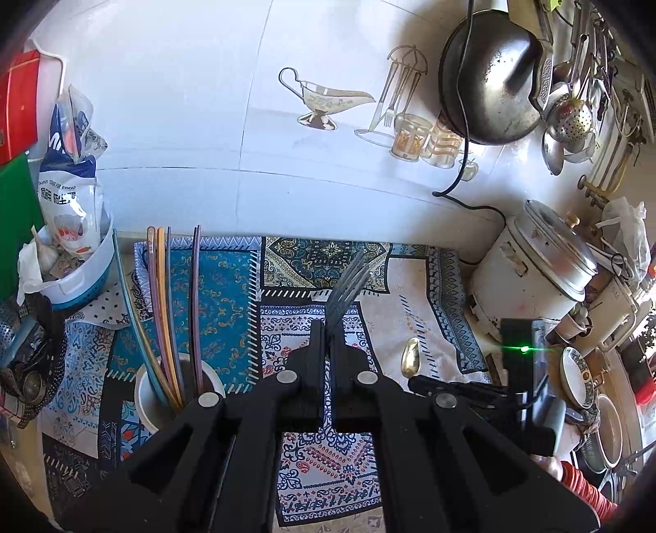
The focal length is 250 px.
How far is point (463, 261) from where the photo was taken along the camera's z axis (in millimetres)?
547

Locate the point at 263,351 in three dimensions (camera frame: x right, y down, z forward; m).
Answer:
(-0.091, 0.122, 0.328)

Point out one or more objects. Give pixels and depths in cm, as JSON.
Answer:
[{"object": "dark metal fork", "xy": [346, 289], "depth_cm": 12.7}, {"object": "spoon", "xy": [411, 357], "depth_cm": 37.5}, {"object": "white cup", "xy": [143, 399], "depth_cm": 16.1}, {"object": "wok", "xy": [492, 77], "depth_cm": 20.4}, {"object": "white rice cooker", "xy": [533, 279], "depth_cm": 34.4}, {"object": "patterned cloth", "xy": [222, 287], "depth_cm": 38.6}]

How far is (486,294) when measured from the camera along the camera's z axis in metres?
0.45

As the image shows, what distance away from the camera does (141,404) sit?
0.15 m

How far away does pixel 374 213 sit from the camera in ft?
1.41

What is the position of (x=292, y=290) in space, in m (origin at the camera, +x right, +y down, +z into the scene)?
(-0.062, 0.045, 0.423)

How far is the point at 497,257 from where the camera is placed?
431 millimetres

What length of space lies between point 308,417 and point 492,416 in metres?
0.16

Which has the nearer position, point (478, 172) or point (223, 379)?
point (223, 379)

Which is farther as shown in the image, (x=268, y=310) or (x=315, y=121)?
(x=268, y=310)

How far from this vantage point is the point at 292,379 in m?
0.08

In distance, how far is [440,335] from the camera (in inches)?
16.97

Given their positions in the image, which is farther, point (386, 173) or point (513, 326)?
point (386, 173)

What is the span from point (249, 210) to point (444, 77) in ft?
1.15

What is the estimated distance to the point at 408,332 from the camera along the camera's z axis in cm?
41.6

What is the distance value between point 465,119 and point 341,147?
7.26 inches

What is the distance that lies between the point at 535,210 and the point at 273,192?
477 mm
